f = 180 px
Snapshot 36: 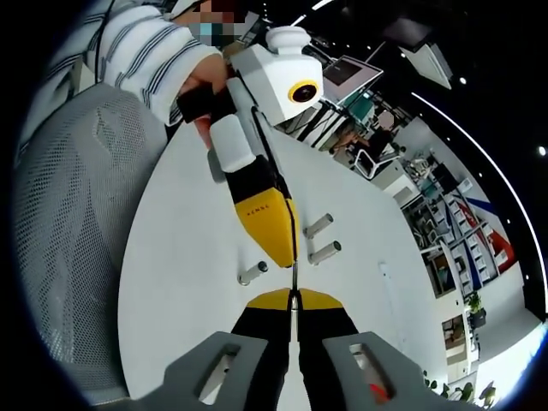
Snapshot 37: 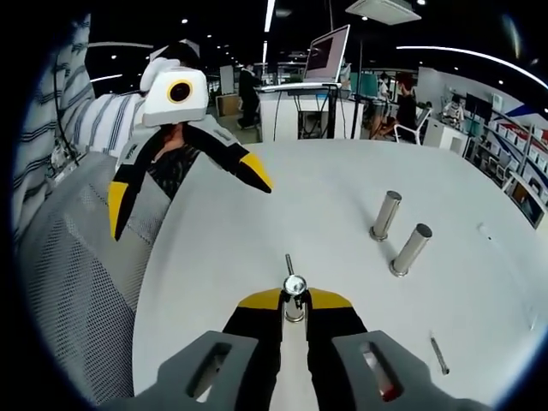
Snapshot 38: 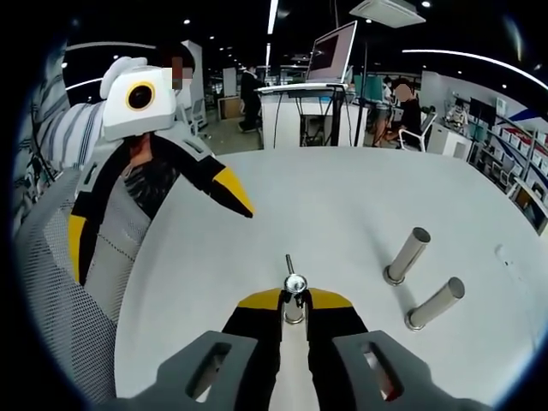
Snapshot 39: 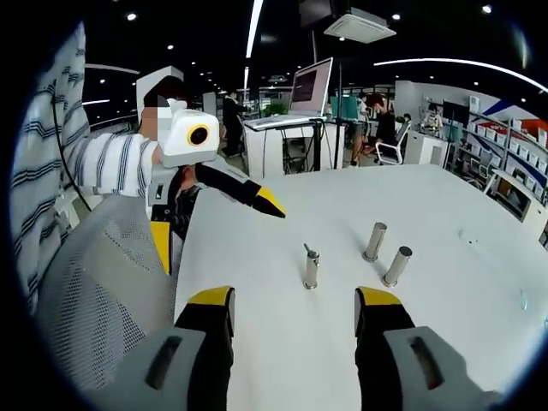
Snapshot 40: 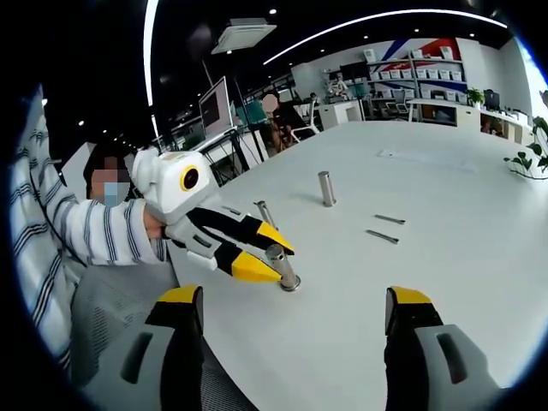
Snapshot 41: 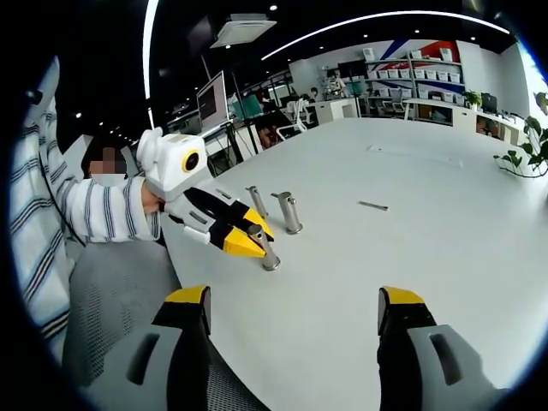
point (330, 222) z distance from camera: 277 millimetres.
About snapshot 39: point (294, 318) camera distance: 190 millimetres.
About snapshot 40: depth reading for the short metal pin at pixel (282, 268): 189 millimetres.
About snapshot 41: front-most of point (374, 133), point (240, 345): Point (240, 345).
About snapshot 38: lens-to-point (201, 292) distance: 151 millimetres.
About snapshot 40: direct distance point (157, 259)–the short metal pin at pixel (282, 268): 187 millimetres.
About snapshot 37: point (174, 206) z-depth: 272 millimetres.
